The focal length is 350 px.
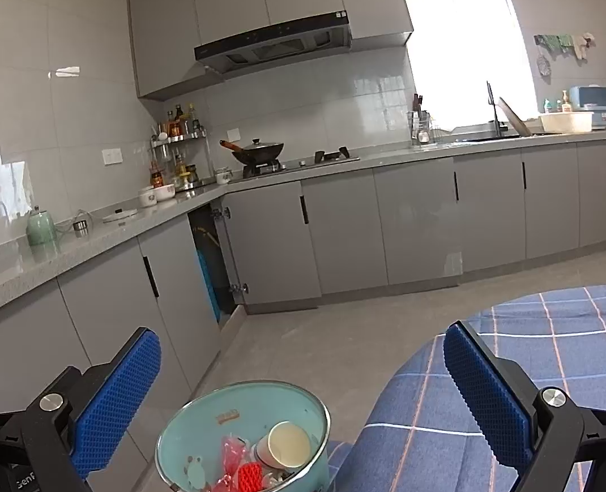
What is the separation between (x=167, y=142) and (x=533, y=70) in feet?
8.71

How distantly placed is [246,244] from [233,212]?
0.633 ft

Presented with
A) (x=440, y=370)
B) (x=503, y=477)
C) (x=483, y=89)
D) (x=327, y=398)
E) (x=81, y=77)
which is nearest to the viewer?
(x=503, y=477)

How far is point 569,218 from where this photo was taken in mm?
1657

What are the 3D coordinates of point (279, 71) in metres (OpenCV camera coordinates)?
(-0.157, -1.177, 2.161)

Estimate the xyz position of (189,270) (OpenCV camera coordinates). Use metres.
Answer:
(-0.474, 0.104, 1.412)

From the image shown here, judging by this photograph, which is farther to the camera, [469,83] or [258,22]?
[469,83]

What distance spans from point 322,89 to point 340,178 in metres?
0.80

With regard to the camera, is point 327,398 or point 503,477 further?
point 327,398

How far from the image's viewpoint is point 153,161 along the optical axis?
2150 mm

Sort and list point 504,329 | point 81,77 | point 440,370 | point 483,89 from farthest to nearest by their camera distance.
point 483,89, point 81,77, point 504,329, point 440,370

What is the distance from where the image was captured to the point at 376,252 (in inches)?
73.53

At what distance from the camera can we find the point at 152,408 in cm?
99.2

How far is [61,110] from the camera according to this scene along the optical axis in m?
1.31

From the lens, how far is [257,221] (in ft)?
6.17

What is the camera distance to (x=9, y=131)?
1.00 m

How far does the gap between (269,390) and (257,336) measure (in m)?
1.38

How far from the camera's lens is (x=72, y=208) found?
1394 millimetres

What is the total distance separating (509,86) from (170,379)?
2.68 meters

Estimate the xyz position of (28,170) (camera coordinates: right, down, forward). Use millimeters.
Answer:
(-1159, -305, 1119)

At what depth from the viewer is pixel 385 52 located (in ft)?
6.71

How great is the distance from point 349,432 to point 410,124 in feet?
6.19

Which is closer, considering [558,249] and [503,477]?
[503,477]
